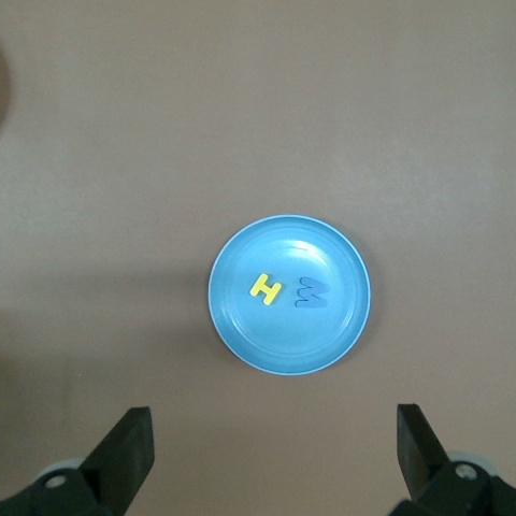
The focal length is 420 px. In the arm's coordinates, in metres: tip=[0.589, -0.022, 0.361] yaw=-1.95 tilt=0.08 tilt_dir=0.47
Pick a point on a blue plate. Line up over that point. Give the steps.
Blue plate: at (290, 284)
Spot straight below the gripper: (310, 290)
Offset right in the image ≈ -0.024 m
Offset up in the image ≈ 0.007 m
Image right, in the arm's axes = (cos(yaw), sin(yaw)) = (cos(-1.95), sin(-1.95)) = (-0.370, -0.929)
Image up, in the arm's axes = (-sin(yaw), cos(yaw)) = (0.929, -0.370)
Move = offset right × image right + offset up × image up = -0.024 × (-0.370, -0.929) + 0.007 × (0.929, -0.370) = (0.015, 0.020) m
Target = tip + move = (0.589, -0.022) + (0.015, 0.020) = (0.604, -0.002) m
Distance to move = √(0.015² + 0.020²) = 0.025 m
Lined up already (within 0.02 m)? 0.025 ≥ 0.02, so no
